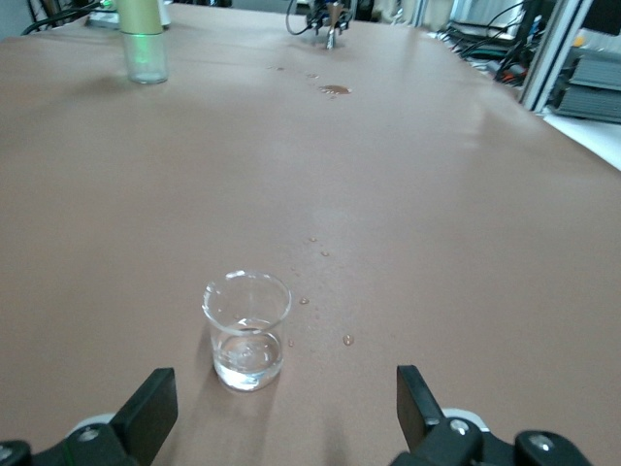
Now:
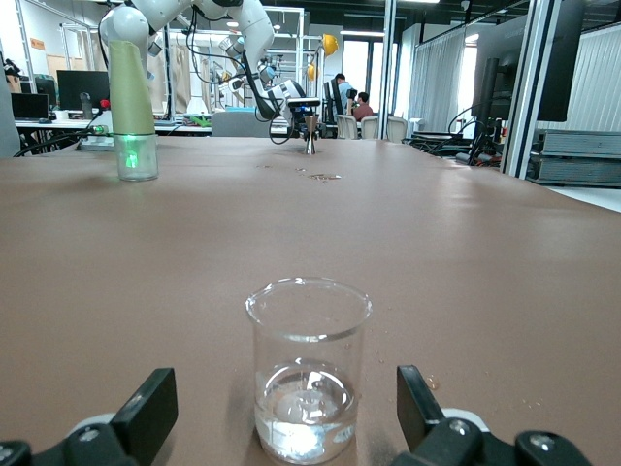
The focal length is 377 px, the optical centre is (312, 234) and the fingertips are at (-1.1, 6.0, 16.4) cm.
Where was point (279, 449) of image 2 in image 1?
[227, 381]
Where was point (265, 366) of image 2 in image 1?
[217, 335]
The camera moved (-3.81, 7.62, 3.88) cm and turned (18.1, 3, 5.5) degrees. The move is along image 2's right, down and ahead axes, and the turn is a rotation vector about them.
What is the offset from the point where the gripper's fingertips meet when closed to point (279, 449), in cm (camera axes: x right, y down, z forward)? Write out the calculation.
Same point in image 1: (227, 381)
Lens distortion: small
Without the rotation = (227, 381) rotated by (-18.1, -3, -5.5) degrees = (210, 558)
Parallax in y = 558 − 449 = 109 px
Pixels from centre = 558 − 234 = 324 px
Depth = (focal length × move down − pixels from centre × move ahead) / parallax = (377 × 7.62 − 324 × 3.88) / 109 = (2872.74 − 1257.12) / 109 = 1615.62 / 109 = 14.8 cm
Right of the camera = (x − centre x) × depth / focal length = (279 − 312) × 14.8 / 377 = -1.3 cm
Down from the camera = (y − centre y) × depth / focal length = (449 − 234) × 14.8 / 377 = 8.4 cm
From the fingertips = (right, down, depth) − fingertips = (-1.3, 8.4, 14.8) − (-1.1, 6.0, 16.4) = (-0.2, 2.4, -1.6) cm
Between the fingers? no
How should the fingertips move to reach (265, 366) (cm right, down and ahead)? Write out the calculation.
Same point in image 1: (217, 335)
Lens distortion: small
Without the rotation = (217, 335) rotated by (-18.1, -3, -5.5) degrees = (197, 495)
Parallax in y = 495 − 366 = 129 px
Pixels from centre = 495 − 234 = 261 px
Depth = (focal length × move down − pixels from centre × move ahead) / parallax = (377 × 7.62 − 261 × 3.88) / 129 = (2872.74 − 1012.68) / 129 = 1860.06 / 129 = 14.4 cm
Right of the camera = (x − centre x) × depth / focal length = (265 − 312) × 14.4 / 377 = -1.8 cm
Down from the camera = (y − centre y) × depth / focal length = (366 − 234) × 14.4 / 377 = 5.0 cm
From the fingertips = (right, down, depth) − fingertips = (-1.8, 5.0, 14.4) − (-1.1, 6.0, 16.4) = (-0.7, -1.0, -2.0) cm
Between the fingers? maybe
